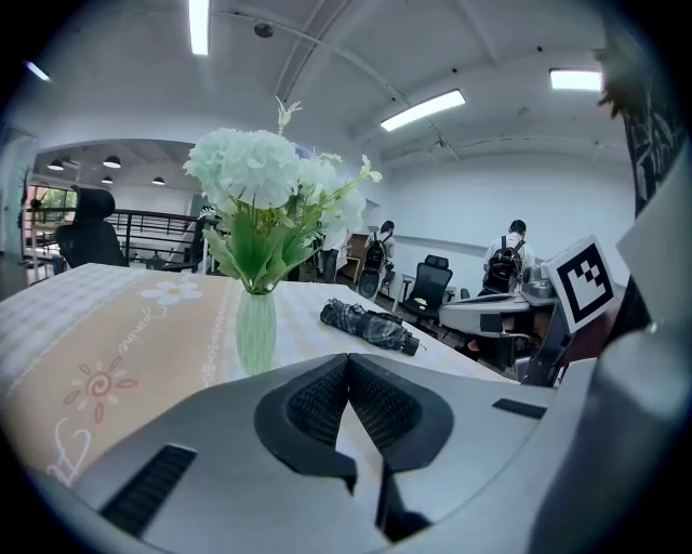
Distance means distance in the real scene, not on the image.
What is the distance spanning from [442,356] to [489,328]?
28.9cm

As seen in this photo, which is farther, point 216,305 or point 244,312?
point 216,305

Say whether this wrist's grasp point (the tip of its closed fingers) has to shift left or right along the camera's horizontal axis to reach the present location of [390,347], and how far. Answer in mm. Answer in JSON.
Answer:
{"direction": "right", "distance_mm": 96}

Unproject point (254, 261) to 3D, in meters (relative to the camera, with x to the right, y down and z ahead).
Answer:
(-0.088, -0.014, 0.146)

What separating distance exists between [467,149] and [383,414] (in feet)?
12.515

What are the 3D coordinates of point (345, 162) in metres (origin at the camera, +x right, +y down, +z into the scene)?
(-0.012, -2.394, 3.071)

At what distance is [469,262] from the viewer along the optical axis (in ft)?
7.981

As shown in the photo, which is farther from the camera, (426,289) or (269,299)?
(426,289)

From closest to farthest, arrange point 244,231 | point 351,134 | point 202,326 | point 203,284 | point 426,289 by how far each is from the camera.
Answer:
point 244,231
point 202,326
point 203,284
point 426,289
point 351,134

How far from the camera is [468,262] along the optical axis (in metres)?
2.445

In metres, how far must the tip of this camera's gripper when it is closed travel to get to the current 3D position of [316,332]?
0.285

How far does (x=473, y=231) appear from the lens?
93.49 inches

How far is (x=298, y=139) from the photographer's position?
7.991ft

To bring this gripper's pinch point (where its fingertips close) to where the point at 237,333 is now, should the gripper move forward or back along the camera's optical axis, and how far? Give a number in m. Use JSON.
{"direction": "forward", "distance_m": 0.076}

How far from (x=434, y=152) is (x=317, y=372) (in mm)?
3890

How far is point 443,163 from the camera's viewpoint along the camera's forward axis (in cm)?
271.5

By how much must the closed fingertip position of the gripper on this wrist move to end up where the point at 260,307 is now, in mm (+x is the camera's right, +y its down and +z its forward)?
(-111, -14, 72)

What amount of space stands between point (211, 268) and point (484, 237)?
5.100 m

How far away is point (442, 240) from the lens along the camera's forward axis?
2813 millimetres

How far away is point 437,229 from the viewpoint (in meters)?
2.899

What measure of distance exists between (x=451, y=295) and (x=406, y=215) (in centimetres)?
200.6

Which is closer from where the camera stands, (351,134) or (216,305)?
(216,305)

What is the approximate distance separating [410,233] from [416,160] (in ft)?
5.520

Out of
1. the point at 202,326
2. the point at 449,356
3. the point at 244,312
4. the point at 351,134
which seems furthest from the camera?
the point at 351,134

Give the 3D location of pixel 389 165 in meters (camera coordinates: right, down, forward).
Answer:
(1.078, -2.730, 3.519)

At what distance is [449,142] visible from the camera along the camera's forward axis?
85.00 inches

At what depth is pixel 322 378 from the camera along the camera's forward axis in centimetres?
7.9
